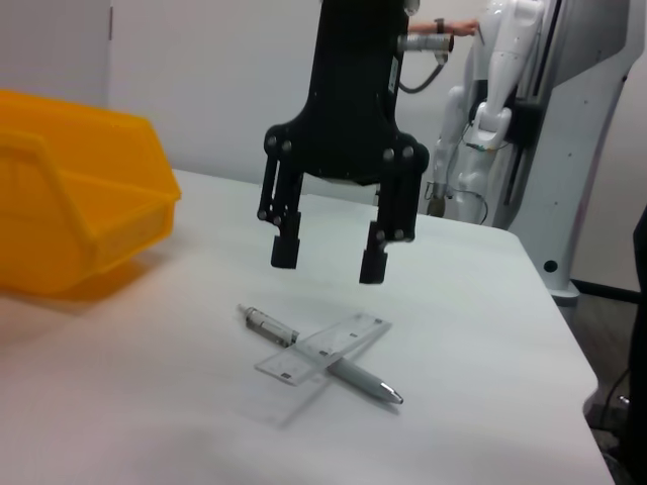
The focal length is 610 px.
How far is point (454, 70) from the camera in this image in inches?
97.77

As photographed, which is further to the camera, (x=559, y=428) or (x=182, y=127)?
(x=182, y=127)

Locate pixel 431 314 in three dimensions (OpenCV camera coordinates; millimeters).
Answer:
(98, 60, 527)

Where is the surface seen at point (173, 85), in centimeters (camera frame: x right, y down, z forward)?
(-20.1, -22.4, 86.8)

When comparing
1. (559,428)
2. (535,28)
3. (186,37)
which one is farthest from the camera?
(535,28)

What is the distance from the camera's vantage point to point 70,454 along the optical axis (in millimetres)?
303

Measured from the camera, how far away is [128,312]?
1.475ft

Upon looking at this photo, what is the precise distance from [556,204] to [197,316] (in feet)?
5.950

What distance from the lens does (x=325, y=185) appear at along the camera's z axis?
2.910ft

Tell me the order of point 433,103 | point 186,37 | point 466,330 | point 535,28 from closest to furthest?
point 466,330 → point 186,37 → point 535,28 → point 433,103

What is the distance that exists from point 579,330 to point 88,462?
100.38 inches

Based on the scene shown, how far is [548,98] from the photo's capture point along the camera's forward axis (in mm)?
1940

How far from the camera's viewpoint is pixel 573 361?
1.591ft

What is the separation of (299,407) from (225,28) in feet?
2.028

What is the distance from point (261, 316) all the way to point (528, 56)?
163.6 centimetres

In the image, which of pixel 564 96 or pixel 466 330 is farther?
pixel 564 96

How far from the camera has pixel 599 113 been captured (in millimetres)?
1921

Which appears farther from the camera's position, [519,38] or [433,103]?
[433,103]

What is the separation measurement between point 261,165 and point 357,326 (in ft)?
1.500

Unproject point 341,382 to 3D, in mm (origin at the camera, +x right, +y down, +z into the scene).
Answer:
(16, 90, 402)

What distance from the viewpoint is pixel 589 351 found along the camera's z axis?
2.372m

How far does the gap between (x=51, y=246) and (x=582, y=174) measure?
1.890 m

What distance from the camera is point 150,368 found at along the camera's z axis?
0.385 metres
